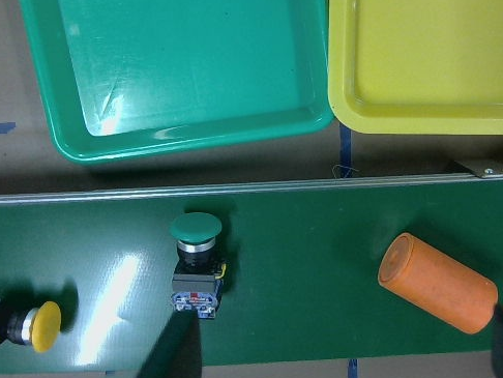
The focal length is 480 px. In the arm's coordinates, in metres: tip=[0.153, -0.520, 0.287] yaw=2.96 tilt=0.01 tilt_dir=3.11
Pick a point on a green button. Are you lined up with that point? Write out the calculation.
Green button: at (194, 227)
Going straight down, the gripper lands at: (320, 186)
Offset right in the image ≈ -0.098 m
Offset up in the image ≈ -0.026 m
Image right, in the arm's axes = (cos(yaw), sin(yaw)) = (cos(2.96), sin(2.96)) = (-0.984, 0.181)
Image up, in the arm's axes = (-sin(yaw), cos(yaw)) = (-0.181, -0.984)
Move = offset right × image right + offset up × image up = -0.098 × (-0.984, 0.181) + (-0.026) × (-0.181, -0.984) = (0.101, 0.008) m
Target = tip + move = (0.153, -0.520) + (0.101, 0.008) = (0.254, -0.512) m
Length of the move = √(0.101² + 0.008²) = 0.101 m
Lined up (within 0.02 m)? 0.101 ≥ 0.02, so no
